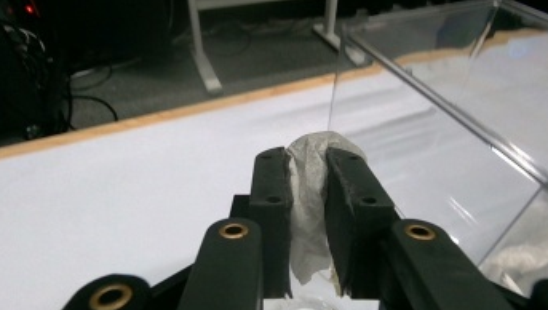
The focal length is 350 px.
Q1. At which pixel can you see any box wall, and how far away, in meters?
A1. [444, 127], 0.18 m

